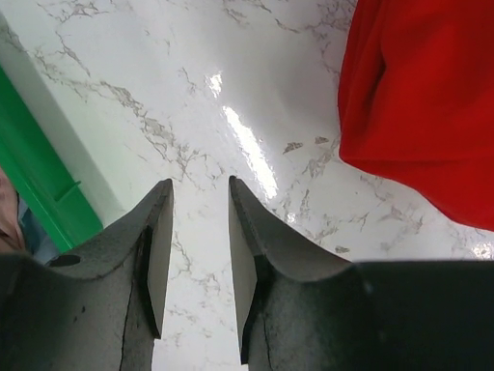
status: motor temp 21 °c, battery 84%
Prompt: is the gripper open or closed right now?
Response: it's open

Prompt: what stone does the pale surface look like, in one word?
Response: marble

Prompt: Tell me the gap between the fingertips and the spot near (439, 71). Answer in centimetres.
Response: 11.5

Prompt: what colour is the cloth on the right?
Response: the cloth is red.

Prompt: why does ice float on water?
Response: ice floats because it's less dense than liquid water.

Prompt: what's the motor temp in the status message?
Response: 21 °c

